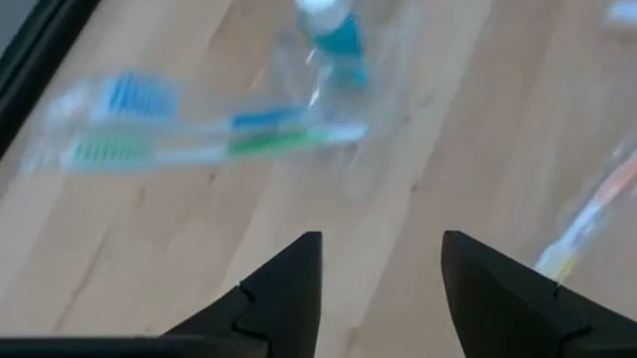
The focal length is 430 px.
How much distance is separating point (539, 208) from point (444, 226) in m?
0.059

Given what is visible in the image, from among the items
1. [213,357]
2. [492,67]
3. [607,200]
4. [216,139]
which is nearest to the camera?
[213,357]

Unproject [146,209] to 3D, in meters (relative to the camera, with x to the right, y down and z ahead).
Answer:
(-0.120, 0.021, 0.307)

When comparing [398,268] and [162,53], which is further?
[162,53]

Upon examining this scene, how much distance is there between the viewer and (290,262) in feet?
0.283

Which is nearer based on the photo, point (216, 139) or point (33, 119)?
point (216, 139)

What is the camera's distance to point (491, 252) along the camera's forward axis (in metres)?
0.091

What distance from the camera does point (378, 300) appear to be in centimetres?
26.2

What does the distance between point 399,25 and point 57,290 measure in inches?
11.90

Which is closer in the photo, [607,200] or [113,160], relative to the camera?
[607,200]

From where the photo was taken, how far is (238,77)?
0.321m

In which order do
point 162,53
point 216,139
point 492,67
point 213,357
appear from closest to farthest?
point 213,357
point 492,67
point 216,139
point 162,53

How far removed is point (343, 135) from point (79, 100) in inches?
8.35

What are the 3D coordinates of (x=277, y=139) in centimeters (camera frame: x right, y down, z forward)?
(-2.0, -2.0, 21.5)

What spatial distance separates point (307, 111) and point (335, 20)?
0.090 metres

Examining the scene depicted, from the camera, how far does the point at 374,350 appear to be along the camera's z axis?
0.255 m

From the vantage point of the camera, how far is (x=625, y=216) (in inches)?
9.73

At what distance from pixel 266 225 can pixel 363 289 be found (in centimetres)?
7.6

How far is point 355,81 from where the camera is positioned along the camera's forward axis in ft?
0.930

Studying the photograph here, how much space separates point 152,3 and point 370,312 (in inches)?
11.58

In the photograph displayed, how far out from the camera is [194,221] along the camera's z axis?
0.298 m

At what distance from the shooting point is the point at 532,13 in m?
0.290

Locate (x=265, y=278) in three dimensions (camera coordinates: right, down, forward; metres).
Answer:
(-0.010, 0.018, 0.079)
